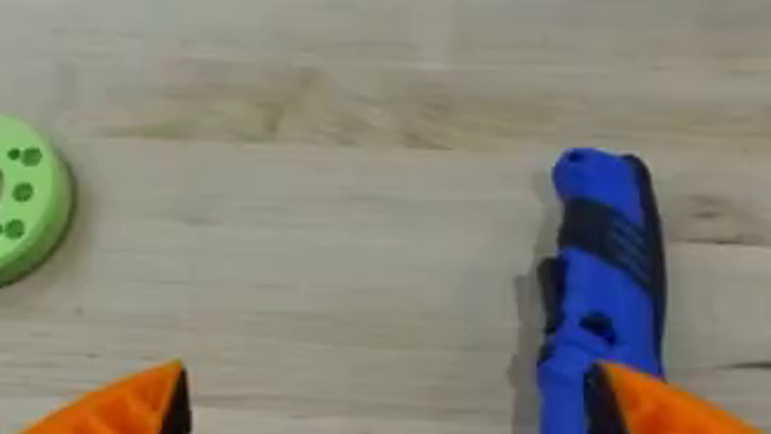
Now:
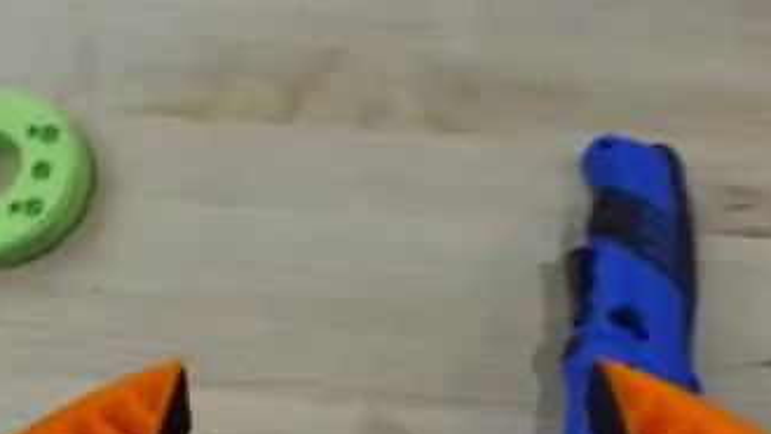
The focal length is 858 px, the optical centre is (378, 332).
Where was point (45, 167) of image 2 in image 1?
[26, 190]
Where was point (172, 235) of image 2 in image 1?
[152, 254]
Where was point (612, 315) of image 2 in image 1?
[585, 322]
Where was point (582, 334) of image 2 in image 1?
[555, 342]
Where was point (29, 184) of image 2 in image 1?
[10, 206]
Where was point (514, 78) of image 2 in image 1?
[485, 94]
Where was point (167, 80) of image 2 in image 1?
[145, 103]
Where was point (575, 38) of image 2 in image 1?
[544, 54]
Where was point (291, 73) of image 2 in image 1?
[267, 94]
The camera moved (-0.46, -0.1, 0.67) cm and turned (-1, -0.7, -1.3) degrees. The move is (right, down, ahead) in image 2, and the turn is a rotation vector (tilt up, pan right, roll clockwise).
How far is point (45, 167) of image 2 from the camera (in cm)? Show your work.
Same point in image 1: (26, 190)
Lens distortion: small
Corrected for the turn = (26, 190) rotated by (1, 0.7, 1.3) degrees = (41, 167)
Shift in x = 41 − 45 = -4 px, too small to triangulate
Estimated depth ≈ 40.2 cm
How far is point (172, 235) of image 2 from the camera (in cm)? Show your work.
Same point in image 1: (152, 254)
Lens distortion: small
Corrected for the turn = (152, 254) rotated by (1, 0.7, 1.3) degrees = (165, 234)
Shift in x = 165 − 172 = -7 px, too small to triangulate
Estimated depth ≈ 40.6 cm
